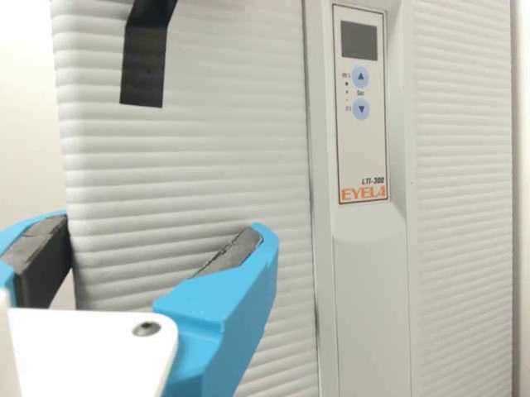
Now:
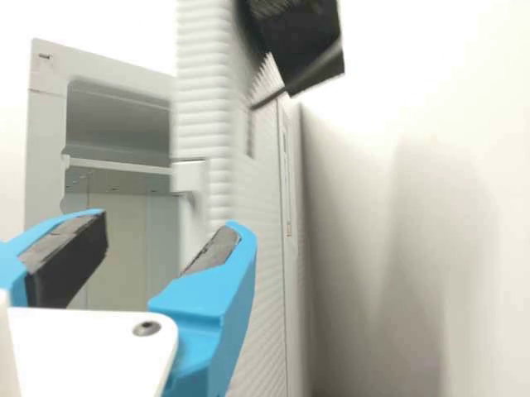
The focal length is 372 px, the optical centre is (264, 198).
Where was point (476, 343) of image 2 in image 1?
out of view
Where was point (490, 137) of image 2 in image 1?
out of view
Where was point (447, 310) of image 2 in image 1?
out of view
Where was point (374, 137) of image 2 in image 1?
out of view
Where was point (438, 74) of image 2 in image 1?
out of view
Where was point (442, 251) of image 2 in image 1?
out of view
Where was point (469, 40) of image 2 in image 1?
out of view
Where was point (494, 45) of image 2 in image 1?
out of view
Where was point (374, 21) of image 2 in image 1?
out of view
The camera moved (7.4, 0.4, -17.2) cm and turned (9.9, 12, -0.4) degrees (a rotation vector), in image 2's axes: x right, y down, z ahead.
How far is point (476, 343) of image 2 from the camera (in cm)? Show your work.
Same point in image 1: out of view, so can't triangulate
Estimated depth ≈ 38.3 cm
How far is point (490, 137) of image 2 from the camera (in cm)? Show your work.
Same point in image 1: out of view, so can't triangulate
Estimated depth ≈ 38.9 cm
